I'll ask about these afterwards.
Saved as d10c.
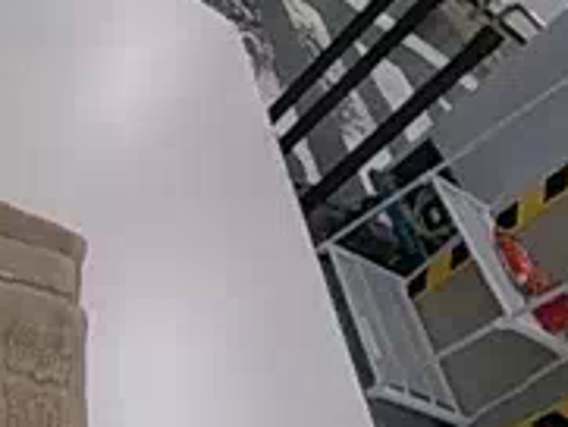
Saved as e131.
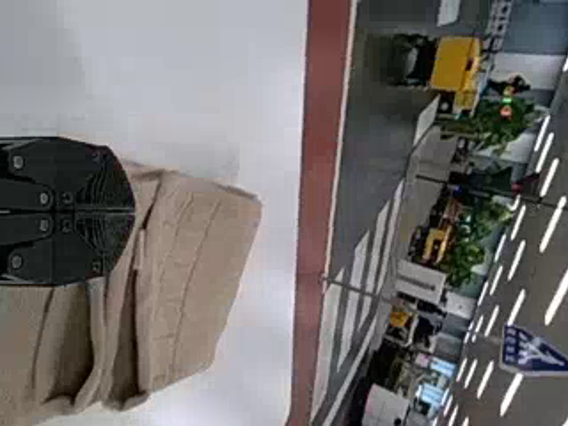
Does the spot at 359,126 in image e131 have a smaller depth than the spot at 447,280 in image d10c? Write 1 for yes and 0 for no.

0

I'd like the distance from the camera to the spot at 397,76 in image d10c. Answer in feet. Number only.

16.7

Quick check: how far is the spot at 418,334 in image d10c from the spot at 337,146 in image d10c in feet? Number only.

3.7

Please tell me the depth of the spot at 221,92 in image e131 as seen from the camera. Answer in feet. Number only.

1.1

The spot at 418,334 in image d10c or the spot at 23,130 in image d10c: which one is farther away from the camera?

spot at 418,334 in image d10c

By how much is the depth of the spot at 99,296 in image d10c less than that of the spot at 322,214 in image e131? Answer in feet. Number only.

9.7

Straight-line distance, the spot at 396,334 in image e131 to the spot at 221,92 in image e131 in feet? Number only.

28.8

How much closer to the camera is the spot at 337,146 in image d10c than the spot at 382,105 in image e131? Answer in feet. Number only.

2.9

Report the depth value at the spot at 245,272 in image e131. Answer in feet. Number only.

1.6

